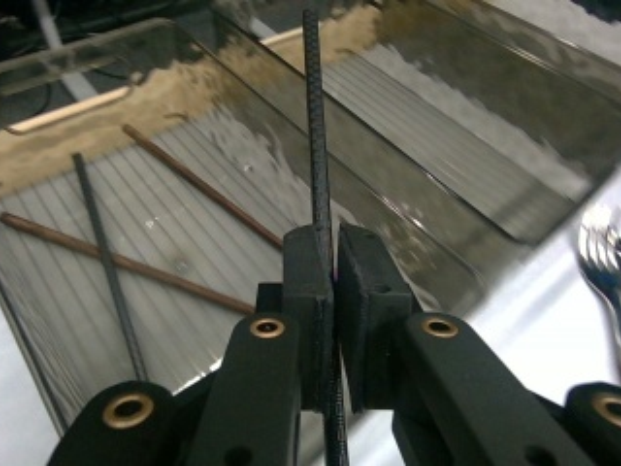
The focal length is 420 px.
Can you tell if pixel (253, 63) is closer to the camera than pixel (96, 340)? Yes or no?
no
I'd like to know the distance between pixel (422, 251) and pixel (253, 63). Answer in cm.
16.7 centimeters
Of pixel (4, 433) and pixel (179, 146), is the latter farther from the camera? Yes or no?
yes
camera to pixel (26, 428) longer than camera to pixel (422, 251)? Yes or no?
no
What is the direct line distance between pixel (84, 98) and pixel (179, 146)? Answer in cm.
7.0 centimeters
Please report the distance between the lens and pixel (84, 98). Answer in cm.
28.1 centimeters
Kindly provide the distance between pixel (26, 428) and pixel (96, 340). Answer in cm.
4.8 centimeters
